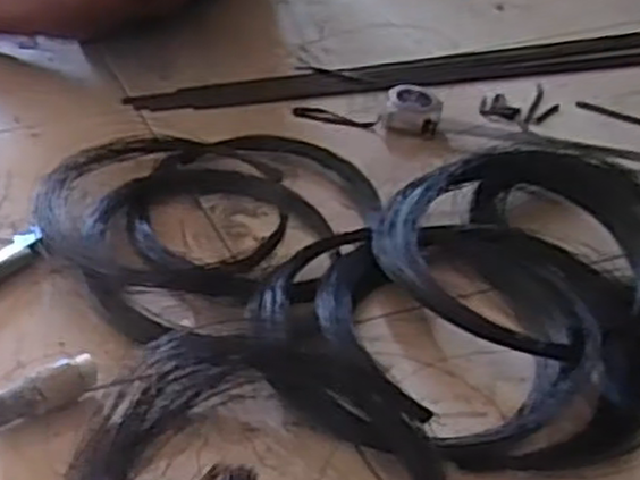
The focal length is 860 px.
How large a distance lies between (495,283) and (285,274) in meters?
0.219

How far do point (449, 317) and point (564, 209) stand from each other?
24.7 cm

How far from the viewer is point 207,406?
781mm

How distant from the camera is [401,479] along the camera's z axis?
74.3 centimetres

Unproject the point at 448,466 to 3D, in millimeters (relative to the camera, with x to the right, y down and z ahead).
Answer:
(103, 191, 741)

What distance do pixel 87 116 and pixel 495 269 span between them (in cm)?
55.5

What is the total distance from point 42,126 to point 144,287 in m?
0.360

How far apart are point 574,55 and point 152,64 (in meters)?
0.578

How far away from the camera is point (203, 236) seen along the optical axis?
3.172 ft

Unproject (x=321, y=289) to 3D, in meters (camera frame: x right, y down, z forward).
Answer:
(-0.003, 0.051, 0.875)

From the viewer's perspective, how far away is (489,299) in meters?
0.929

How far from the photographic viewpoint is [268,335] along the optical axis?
2.633 ft

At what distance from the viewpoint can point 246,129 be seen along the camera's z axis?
1.144 m

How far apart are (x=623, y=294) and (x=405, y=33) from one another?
0.571 meters

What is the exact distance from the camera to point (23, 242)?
0.918m

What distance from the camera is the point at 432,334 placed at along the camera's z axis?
0.869 meters

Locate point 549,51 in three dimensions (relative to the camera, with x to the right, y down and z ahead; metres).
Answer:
(0.303, -0.256, 1.282)

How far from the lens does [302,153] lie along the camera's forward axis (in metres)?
1.058
